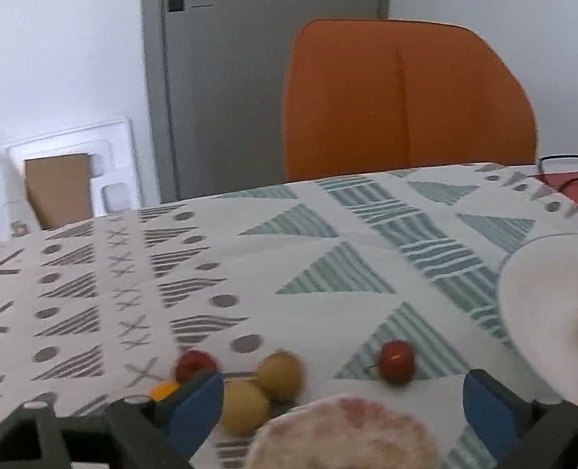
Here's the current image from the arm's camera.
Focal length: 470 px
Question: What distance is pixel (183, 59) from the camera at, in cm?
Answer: 145.9 centimeters

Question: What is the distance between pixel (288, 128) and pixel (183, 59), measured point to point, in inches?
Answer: 39.7 inches

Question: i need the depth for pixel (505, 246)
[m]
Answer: 0.357 meters

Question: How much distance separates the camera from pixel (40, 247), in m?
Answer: 0.381 meters

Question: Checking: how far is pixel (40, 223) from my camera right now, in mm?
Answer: 1471 millimeters

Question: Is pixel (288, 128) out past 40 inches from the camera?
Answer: No

